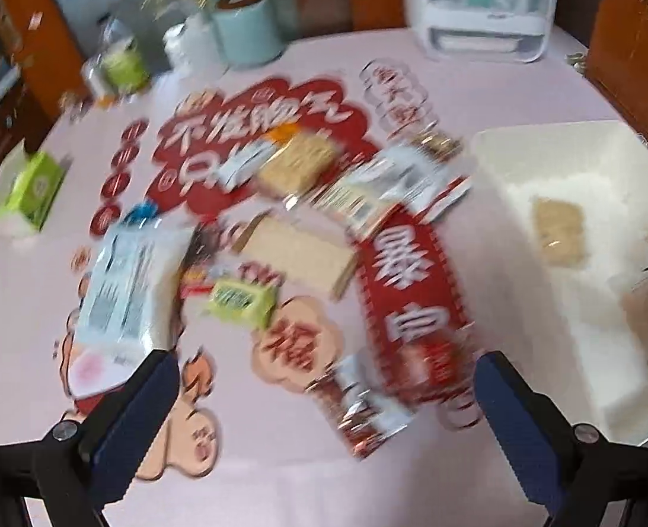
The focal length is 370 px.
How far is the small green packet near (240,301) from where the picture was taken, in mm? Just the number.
336
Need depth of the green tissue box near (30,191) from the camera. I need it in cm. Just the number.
43.0
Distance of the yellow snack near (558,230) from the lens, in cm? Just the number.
31.8
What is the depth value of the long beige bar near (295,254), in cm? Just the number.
36.0
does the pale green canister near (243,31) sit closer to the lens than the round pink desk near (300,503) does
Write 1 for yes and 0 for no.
0
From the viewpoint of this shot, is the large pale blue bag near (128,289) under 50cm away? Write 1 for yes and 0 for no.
1
